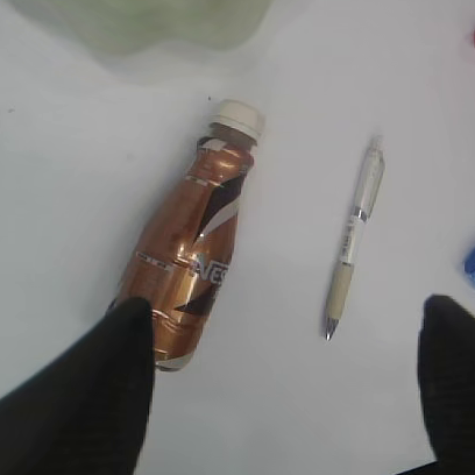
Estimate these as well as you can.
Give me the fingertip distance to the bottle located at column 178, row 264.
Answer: about 21.4 cm
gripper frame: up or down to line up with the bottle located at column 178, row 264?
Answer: down
